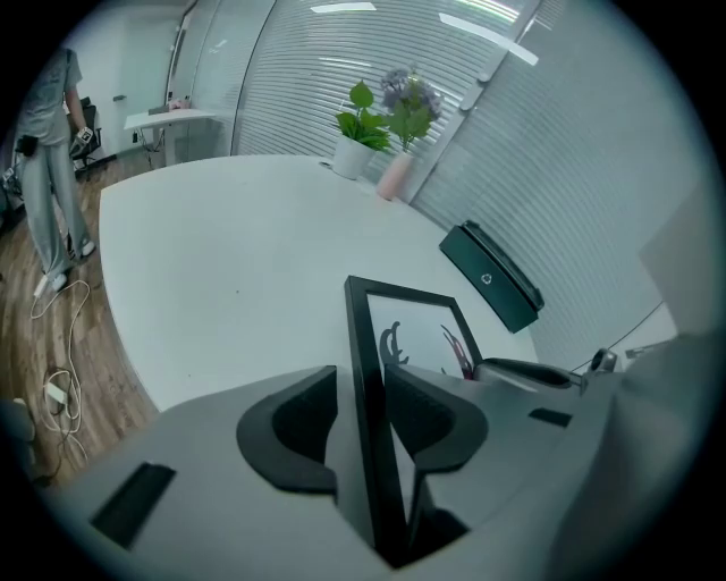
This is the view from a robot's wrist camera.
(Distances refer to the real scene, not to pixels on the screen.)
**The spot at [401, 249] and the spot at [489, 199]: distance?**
Close to 38.1 centimeters.

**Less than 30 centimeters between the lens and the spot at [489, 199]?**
no

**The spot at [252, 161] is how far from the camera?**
I'd estimate 26.5 centimeters.

